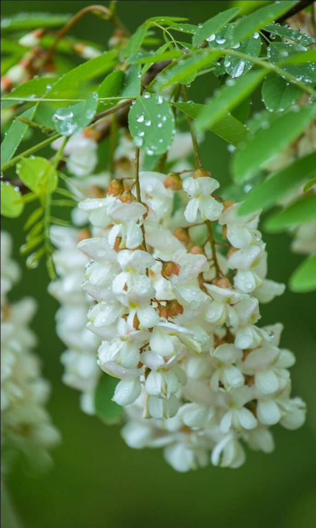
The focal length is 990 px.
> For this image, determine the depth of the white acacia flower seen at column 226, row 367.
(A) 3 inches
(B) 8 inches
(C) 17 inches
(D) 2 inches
C
